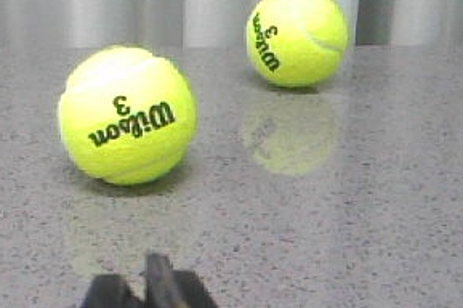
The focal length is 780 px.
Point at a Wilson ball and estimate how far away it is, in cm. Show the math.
Position in the image: (127, 108)
Endpoints: (58, 116), (196, 116)
Size in the image = 196 - 58 = 138 px
Physical size ≈ 6.9 cm
Distance from the camera = focal length * physical size / size in the image = 780 * 6.9 / 138 = 39.0 cm
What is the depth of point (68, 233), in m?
0.357
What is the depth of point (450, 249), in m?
0.336
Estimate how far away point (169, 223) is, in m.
0.365
